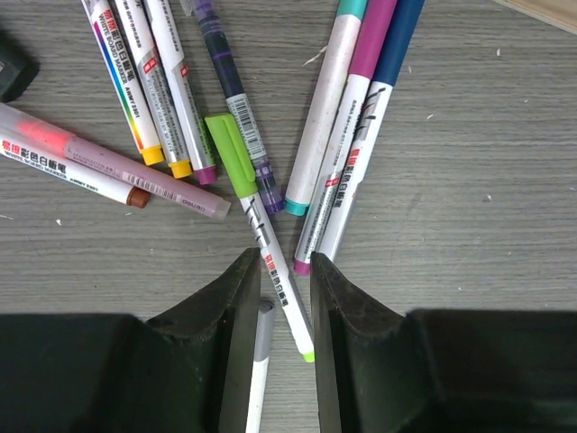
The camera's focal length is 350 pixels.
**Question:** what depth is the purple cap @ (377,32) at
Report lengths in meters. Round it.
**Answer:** about 0.15 meters

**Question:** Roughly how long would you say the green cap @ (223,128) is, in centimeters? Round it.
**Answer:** about 4 centimeters

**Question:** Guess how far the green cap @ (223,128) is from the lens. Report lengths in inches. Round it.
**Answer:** about 6 inches

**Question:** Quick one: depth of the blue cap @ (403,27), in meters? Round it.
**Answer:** about 0.15 meters

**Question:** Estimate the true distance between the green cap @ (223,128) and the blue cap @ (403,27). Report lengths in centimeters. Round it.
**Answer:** about 9 centimeters

